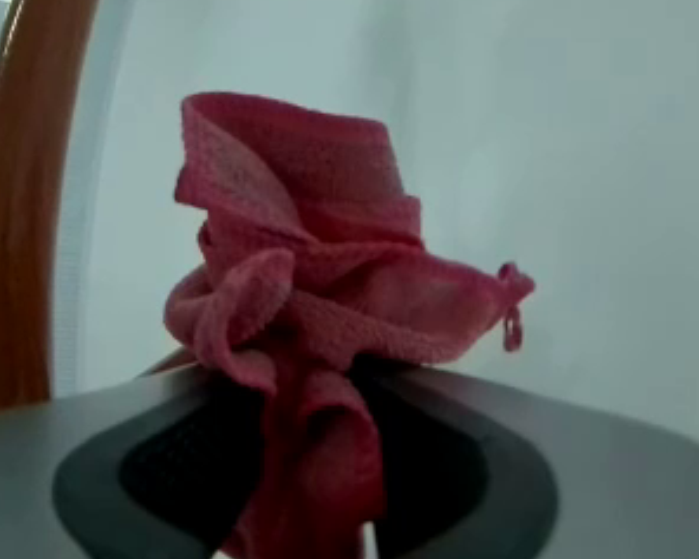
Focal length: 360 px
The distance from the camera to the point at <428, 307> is 11 cm.
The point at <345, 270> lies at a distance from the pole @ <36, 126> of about 10 cm.
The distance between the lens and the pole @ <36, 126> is 8 cm.
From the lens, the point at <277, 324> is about 9 cm away.
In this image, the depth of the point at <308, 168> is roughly 9 cm.
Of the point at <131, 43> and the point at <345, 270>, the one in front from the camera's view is the point at <345, 270>.
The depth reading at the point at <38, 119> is 8 cm.
